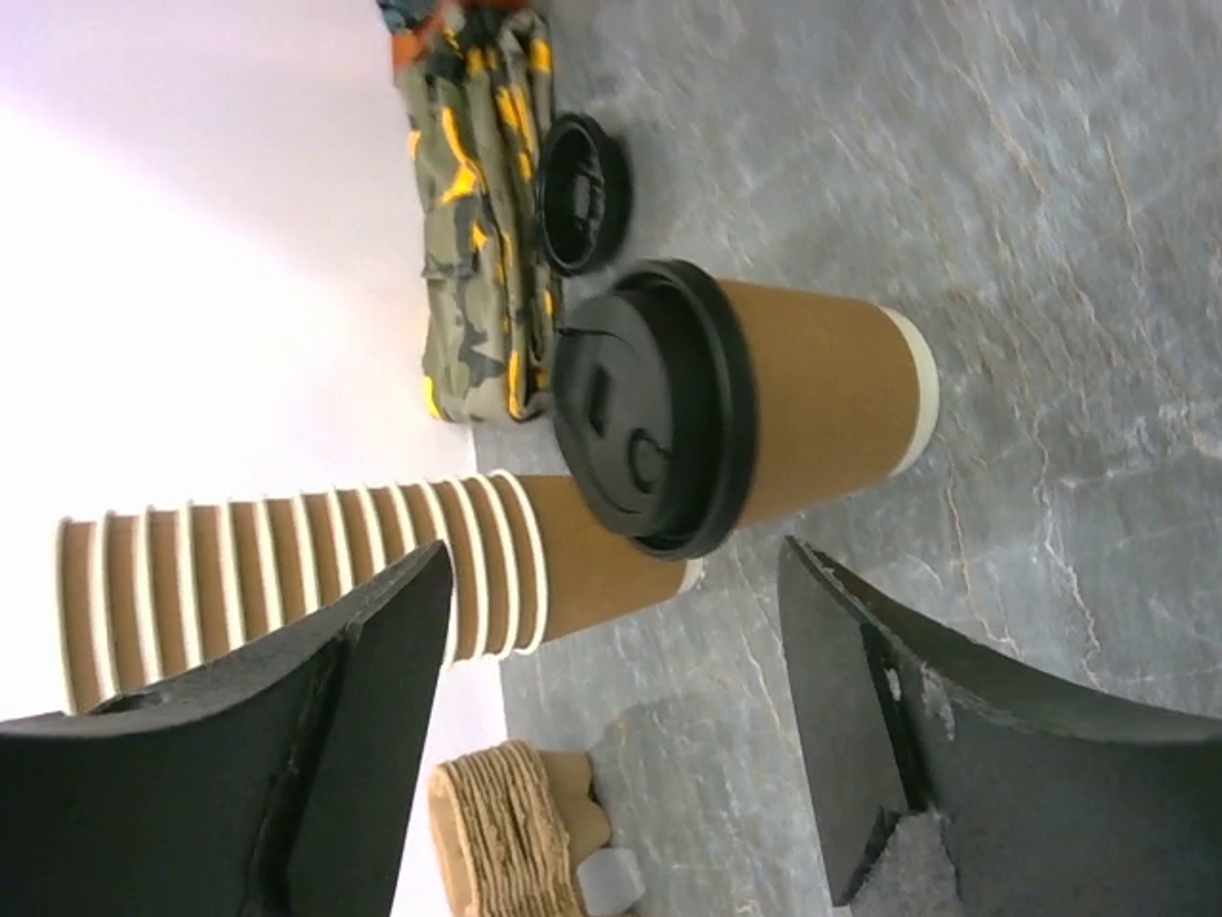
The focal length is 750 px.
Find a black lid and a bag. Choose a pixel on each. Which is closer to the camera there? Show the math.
Black lid: pixel (652, 373), depth ~ 19.5 cm
Bag: pixel (478, 96), depth ~ 49.3 cm
Compare the depths: 19.5 < 49.3
Closer: black lid
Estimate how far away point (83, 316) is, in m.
0.601
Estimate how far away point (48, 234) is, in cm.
59.2
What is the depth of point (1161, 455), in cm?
18.3
